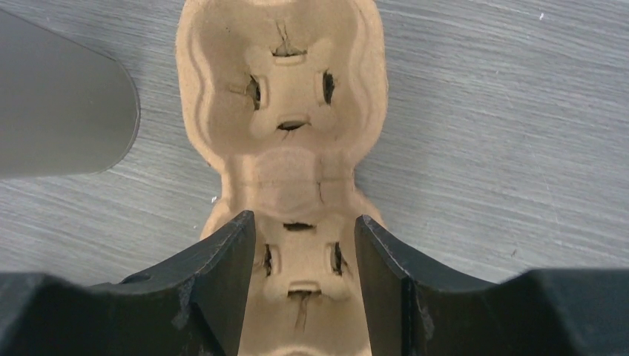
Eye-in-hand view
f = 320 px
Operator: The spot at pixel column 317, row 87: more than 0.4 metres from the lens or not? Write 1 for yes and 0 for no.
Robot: 0
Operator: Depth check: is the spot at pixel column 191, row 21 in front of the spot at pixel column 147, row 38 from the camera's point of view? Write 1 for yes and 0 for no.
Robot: 1
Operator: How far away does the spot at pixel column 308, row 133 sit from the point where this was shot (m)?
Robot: That's 0.192 metres.
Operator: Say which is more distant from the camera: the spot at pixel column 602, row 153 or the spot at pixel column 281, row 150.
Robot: The spot at pixel column 602, row 153 is further.
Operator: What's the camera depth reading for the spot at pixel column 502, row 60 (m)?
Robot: The depth is 0.226 metres.
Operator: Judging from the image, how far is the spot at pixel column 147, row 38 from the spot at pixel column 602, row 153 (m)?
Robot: It's about 0.349 metres.
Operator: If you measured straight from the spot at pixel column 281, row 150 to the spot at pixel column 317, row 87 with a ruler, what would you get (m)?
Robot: roughly 0.056 metres
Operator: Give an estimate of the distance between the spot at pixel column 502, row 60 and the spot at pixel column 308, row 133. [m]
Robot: It's about 0.153 metres.
